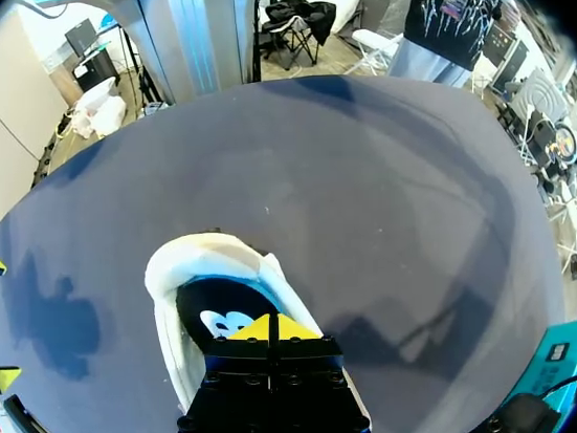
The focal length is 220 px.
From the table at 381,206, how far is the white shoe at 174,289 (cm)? 21.7 centimetres
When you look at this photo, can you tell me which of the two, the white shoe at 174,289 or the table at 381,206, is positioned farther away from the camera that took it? the table
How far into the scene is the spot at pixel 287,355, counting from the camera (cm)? 6.6 centimetres
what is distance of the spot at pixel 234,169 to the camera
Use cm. 23.8 centimetres
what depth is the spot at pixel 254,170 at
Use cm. 23.9 centimetres
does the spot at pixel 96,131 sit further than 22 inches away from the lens yep
